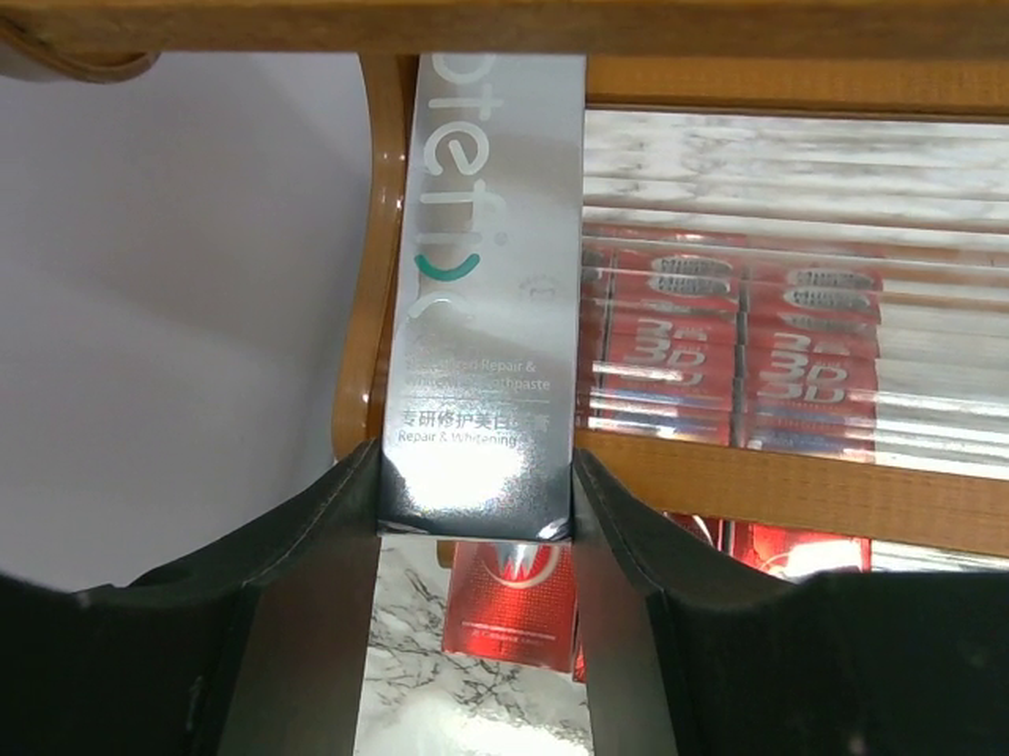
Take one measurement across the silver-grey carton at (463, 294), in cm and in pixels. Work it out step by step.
Actual size ~ 4.2 cm
Opposite edges: (398, 291), (578, 300)
Size in pixels = sqrt((578 - 398)**2 + (300 - 291)**2) = 180 px
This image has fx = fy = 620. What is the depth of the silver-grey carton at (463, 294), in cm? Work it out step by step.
Distance from the camera = focal length * actual size / size in pixels = 620 * 4.2 / 180 = 14.5 cm
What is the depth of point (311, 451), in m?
0.364
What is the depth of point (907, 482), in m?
0.161
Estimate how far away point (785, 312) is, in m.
0.270
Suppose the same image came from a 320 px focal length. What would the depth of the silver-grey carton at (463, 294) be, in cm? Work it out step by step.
Distance from the camera = focal length * actual size / size in pixels = 320 * 4.2 / 180 = 7.5 cm
